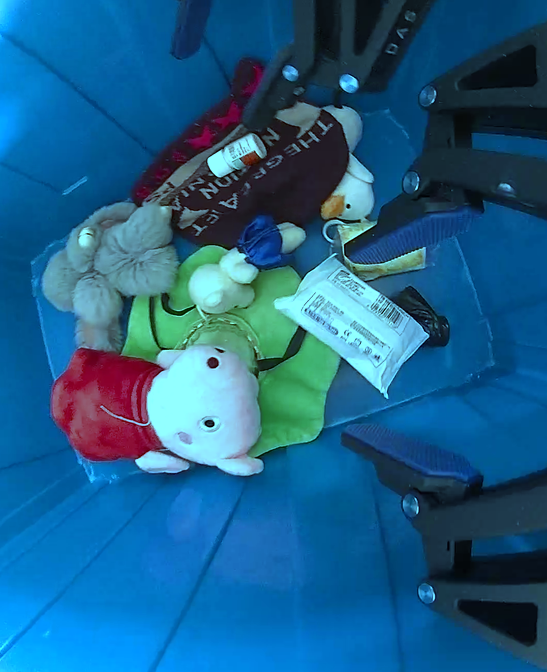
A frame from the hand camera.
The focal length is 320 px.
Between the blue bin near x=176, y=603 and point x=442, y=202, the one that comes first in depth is point x=442, y=202.
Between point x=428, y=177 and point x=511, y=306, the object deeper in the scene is point x=511, y=306.
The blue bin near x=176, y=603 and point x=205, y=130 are 13.2 inches apart.
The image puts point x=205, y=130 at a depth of 9.0 inches.
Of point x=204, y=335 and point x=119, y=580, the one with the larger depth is point x=204, y=335.
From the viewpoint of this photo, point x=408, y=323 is 9.0 inches away.
